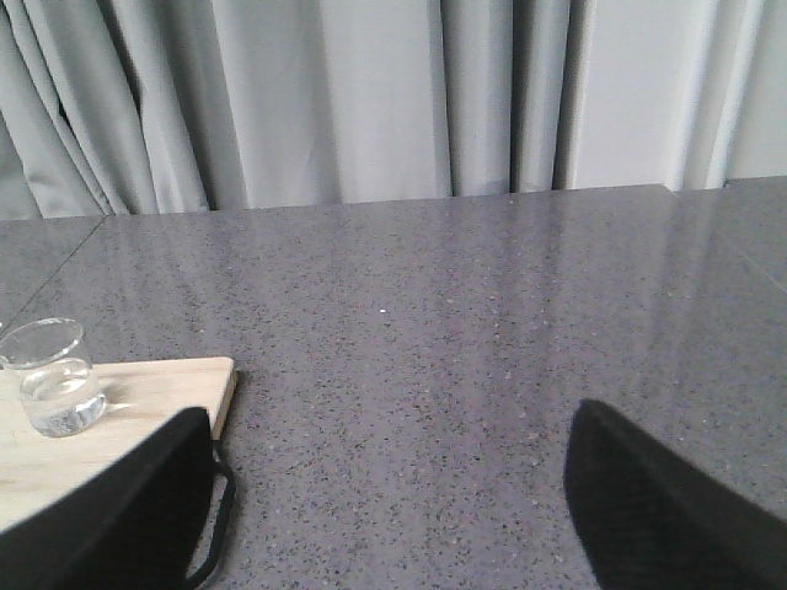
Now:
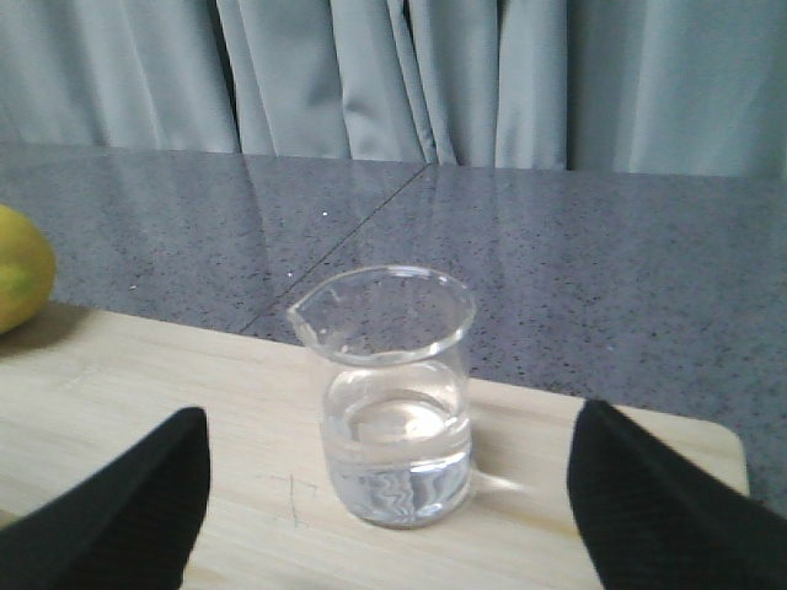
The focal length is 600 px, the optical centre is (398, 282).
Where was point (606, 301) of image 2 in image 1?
[209, 303]
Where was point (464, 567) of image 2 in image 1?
[98, 440]
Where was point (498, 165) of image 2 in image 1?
[161, 211]
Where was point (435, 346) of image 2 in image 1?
[65, 350]
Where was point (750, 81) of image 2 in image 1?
[304, 147]
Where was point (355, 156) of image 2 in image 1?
[45, 216]
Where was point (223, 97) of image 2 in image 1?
out of view
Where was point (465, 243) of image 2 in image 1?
[129, 279]
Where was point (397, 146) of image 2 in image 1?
[79, 205]
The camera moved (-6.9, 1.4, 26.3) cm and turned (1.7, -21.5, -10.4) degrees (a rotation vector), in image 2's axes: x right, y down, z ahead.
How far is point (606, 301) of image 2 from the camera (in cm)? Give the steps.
Same point in image 1: (209, 303)
Lens distortion: small
Without the rotation = (209, 303) rotated by (-1.7, 21.5, 10.4) degrees = (437, 307)
Shift in x = 437 - 606 = -169 px
Pixels from centre = 437 - 398 = 39 px
Depth = (focal length × move right - pixels from centre × move ahead) / shift = (600 × (-6.9) - 39 × 26.3) / (-169) = (-4140 - 1025.7) / (-169) = -5165.7 / (-169) = 30.6 cm
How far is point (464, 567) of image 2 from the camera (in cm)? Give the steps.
Same point in image 1: (98, 440)
Lens distortion: small
Without the rotation = (98, 440) rotated by (-1.7, 21.5, 10.4) degrees = (321, 409)
Shift in y = 409 - 567 = -158 px
Pixels from centre = 409 - 282 = 127 px
Depth = (focal length × move down - pixels from centre × move ahead) / shift = (600 × 1.4 - 127 × 26.3) / (-158) = (840 - 3340.1) / (-158) = -2500.1 / (-158) = 15.8 cm
